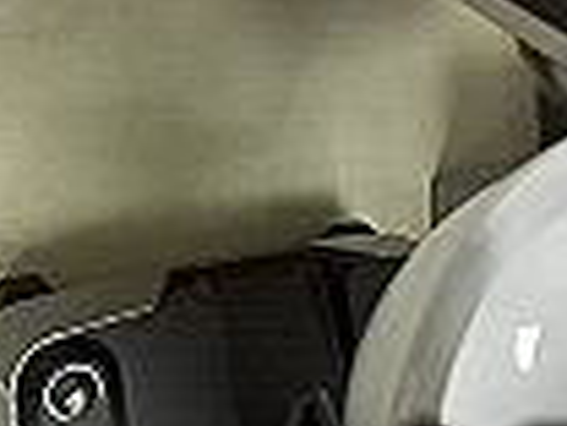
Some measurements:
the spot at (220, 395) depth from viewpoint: 0.56 metres
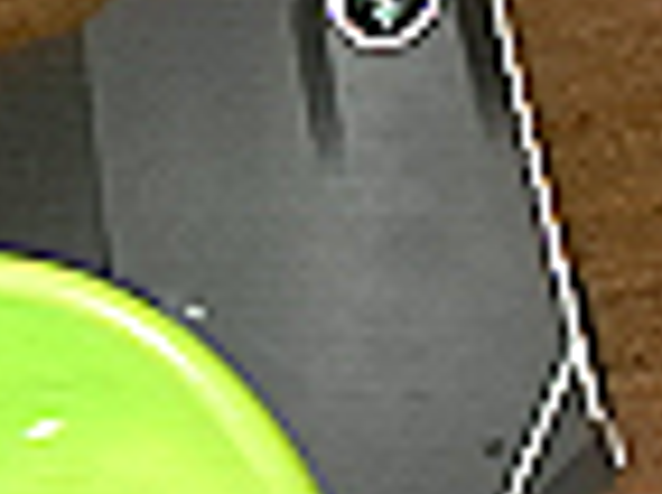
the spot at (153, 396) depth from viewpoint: 0.15 metres
